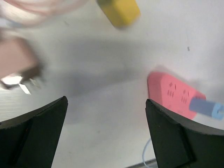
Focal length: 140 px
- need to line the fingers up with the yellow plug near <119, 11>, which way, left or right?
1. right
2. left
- 1
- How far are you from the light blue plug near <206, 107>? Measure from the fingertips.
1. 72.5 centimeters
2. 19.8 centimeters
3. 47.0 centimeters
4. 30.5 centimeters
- 2
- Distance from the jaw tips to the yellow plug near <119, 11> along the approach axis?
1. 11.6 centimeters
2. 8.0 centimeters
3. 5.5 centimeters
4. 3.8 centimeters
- 2
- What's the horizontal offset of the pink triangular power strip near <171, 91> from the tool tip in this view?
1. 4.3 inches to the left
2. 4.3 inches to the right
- 2
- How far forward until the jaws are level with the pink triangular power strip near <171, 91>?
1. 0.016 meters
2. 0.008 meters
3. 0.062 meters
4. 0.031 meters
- 3
